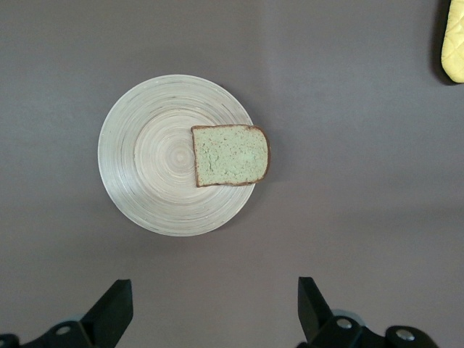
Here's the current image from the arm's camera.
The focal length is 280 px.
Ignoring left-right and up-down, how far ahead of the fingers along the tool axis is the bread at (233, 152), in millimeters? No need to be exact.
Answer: about 353 millimeters
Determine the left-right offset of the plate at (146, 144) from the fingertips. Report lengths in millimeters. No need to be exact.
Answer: left: 163 millimeters
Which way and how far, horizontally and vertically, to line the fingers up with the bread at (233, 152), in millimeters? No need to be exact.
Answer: right: 8 millimeters and up: 76 millimeters
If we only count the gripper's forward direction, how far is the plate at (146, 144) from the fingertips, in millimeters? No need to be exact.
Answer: about 394 millimeters
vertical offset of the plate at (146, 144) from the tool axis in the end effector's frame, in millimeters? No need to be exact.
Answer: up: 92 millimeters
